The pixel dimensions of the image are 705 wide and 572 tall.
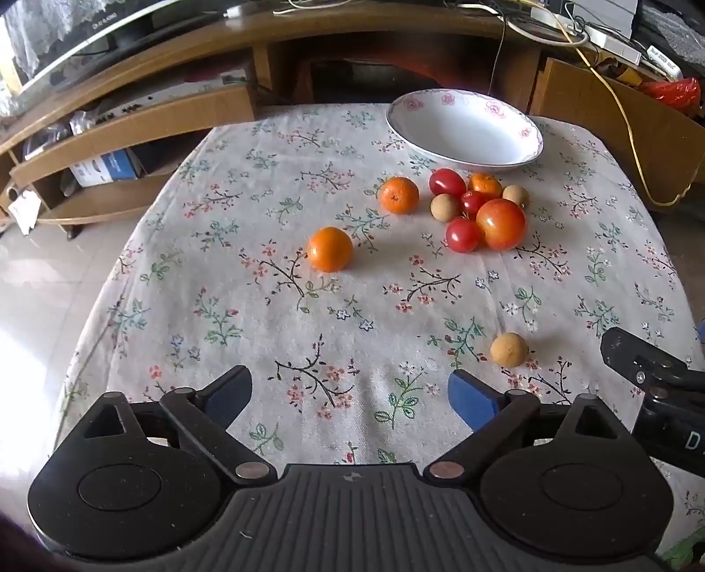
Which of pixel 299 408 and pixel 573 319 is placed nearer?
pixel 299 408

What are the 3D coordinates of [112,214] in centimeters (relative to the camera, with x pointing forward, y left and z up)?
(55.4, 51.1, 17.6)

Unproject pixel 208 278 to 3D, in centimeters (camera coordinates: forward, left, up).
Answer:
(25.4, 11.8, 1.5)

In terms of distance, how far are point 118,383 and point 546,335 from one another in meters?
0.33

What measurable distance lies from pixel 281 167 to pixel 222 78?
8.81 inches

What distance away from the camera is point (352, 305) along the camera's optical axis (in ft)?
0.79

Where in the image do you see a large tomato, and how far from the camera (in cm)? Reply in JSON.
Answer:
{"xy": [501, 223], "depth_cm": 23.7}

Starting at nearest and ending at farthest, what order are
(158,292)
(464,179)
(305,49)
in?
(158,292) → (464,179) → (305,49)

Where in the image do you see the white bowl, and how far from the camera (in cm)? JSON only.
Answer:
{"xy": [465, 128], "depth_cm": 35.9}

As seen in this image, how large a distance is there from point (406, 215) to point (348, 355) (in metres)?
0.14

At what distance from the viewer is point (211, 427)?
0.238ft

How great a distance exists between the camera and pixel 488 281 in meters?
0.25

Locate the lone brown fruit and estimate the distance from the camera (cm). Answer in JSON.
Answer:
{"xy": [508, 350], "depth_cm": 19.8}

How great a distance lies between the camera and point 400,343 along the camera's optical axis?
8.75 inches

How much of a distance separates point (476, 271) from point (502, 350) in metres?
0.08

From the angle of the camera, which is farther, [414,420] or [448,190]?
[448,190]

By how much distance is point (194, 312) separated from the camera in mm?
238

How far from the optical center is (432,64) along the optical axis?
1.358 ft

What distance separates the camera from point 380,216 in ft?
0.95

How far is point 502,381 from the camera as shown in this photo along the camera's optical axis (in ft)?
0.67

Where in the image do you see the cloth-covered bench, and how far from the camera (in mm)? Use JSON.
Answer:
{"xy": [309, 335], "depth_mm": 228}
